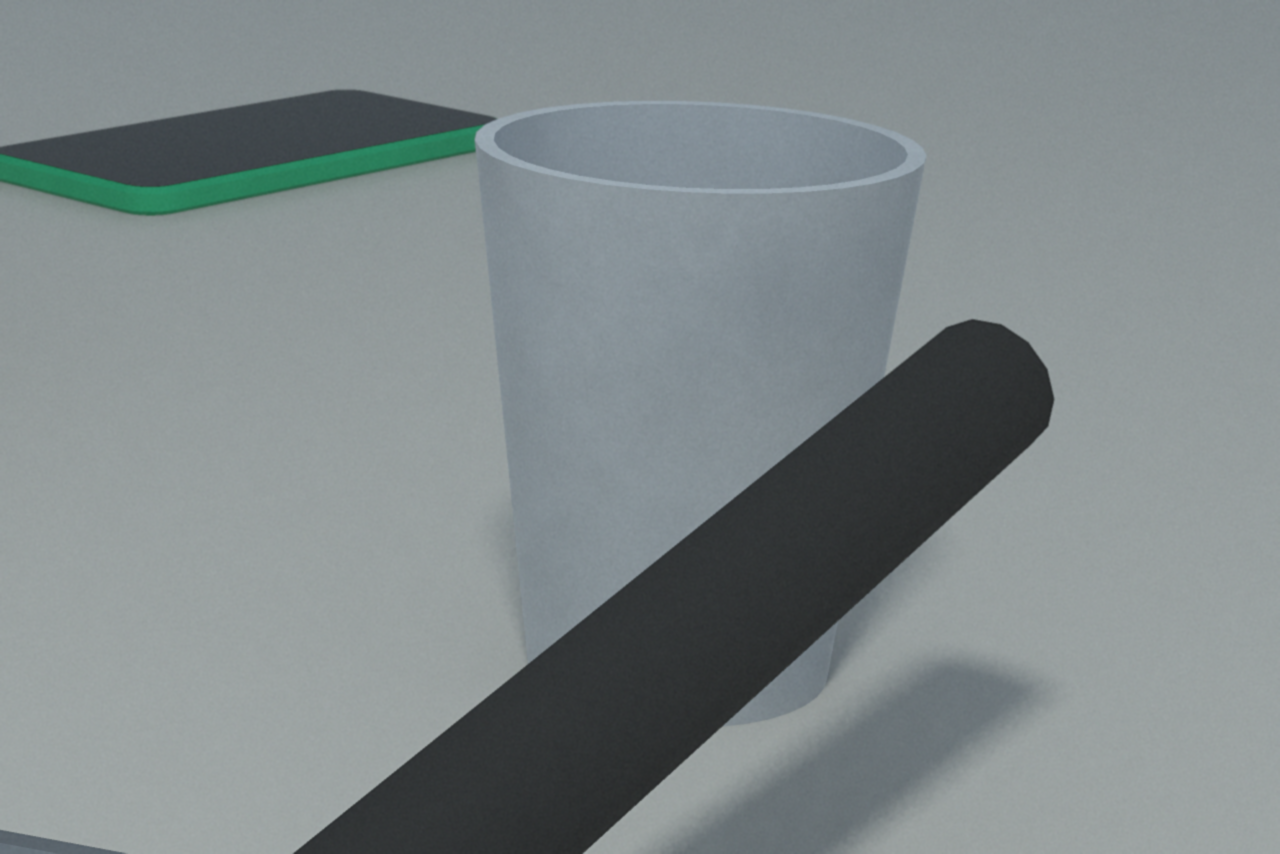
farther from camera: the cup at (678, 325) or the phone at (240, 151)? Return JSON. -> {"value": "phone"}
Which is further into the scene, point (532, 807) or point (725, 494)? Return JSON. -> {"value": "point (725, 494)"}
How much distance lies between the cup at (678, 325) and the phone at (240, 151), point to point? [millimeters] Return JSON. -> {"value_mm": 429}
